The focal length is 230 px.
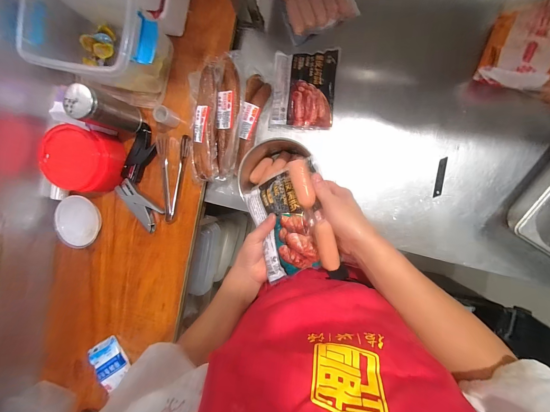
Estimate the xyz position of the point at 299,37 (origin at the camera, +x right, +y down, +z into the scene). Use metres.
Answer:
(0.059, -0.410, 0.567)

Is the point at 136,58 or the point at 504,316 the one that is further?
the point at 504,316

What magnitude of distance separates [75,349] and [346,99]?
1.038 m

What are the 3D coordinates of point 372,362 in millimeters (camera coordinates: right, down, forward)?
(89, 144, 215)

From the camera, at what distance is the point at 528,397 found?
8.17 inches

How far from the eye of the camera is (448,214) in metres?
0.543

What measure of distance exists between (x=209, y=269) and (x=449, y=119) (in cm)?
84.1

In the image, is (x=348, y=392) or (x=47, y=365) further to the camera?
(x=47, y=365)

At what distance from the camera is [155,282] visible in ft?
2.133

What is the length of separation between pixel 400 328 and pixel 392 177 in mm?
385

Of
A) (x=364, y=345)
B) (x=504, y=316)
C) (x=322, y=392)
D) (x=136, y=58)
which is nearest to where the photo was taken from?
(x=322, y=392)

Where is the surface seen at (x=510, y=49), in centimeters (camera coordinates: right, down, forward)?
(46.9, -31.2, 46.7)

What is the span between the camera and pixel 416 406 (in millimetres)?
181

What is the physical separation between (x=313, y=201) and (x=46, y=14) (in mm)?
715

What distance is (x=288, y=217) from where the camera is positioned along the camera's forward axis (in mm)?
395

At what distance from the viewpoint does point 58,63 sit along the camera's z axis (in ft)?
1.782

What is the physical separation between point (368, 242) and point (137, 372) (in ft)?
1.109

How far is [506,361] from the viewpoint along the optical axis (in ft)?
0.825

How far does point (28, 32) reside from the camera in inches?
19.07

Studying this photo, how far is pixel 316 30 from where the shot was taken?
55.9cm

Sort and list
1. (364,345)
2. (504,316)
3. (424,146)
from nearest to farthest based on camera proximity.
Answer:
1. (364,345)
2. (424,146)
3. (504,316)

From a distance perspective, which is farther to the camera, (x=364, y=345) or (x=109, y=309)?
(x=109, y=309)

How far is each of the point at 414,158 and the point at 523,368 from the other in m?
0.427
